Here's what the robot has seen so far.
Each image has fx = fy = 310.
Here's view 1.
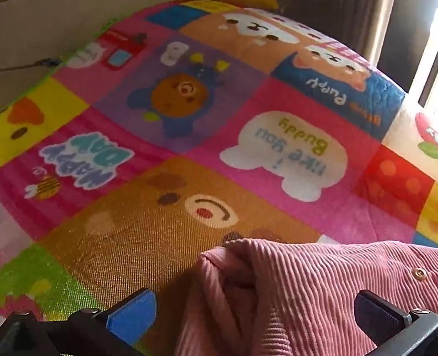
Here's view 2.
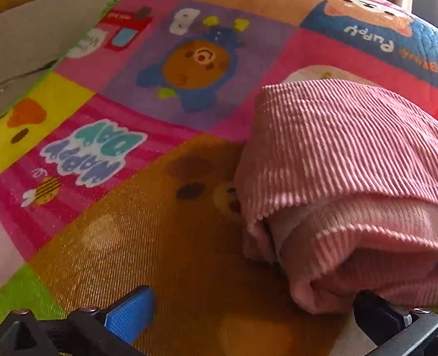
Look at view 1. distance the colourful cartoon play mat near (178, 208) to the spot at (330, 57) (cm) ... 39.5
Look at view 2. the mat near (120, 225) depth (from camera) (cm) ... 19.5
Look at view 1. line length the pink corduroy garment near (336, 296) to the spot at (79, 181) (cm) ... 29.5
